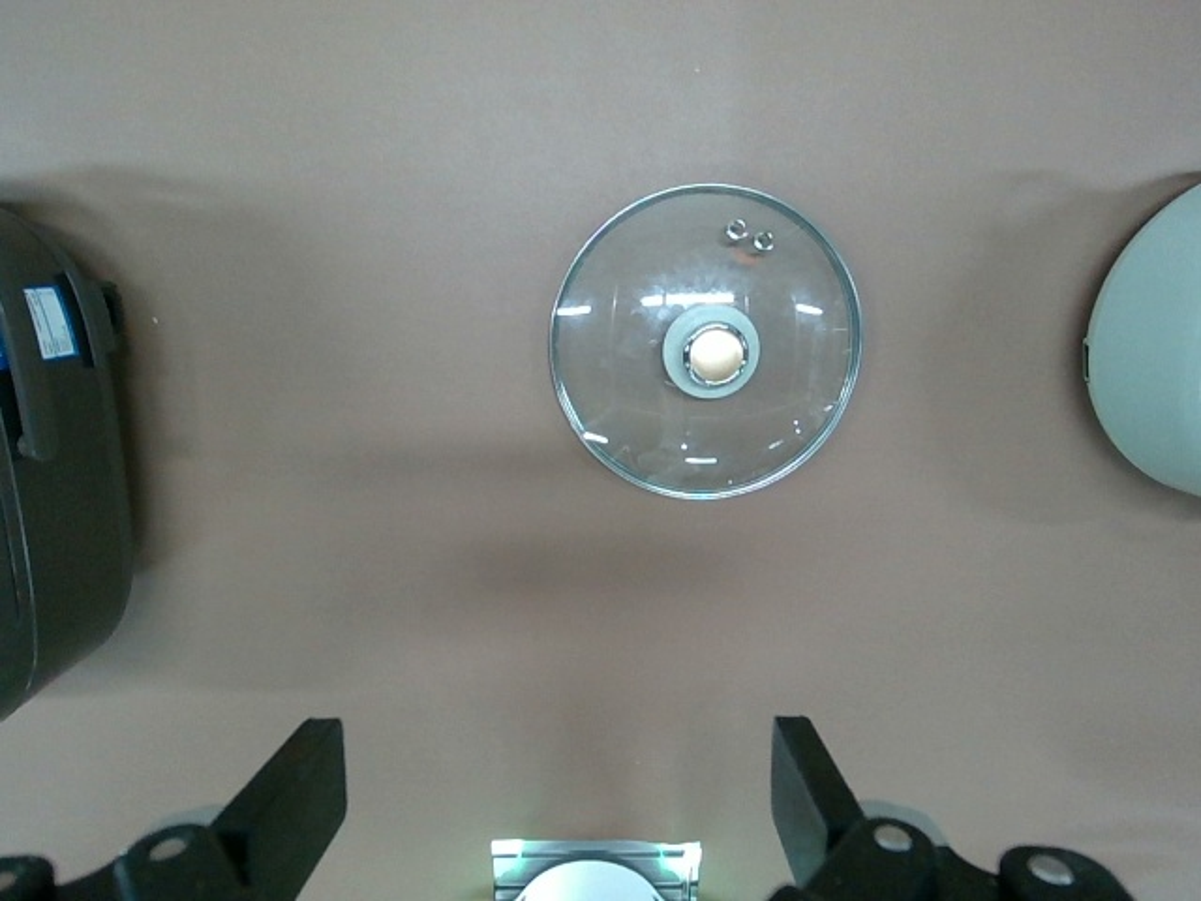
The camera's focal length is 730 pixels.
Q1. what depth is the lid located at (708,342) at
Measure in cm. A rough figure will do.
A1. About 52 cm

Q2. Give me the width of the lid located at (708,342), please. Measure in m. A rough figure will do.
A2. About 0.24 m

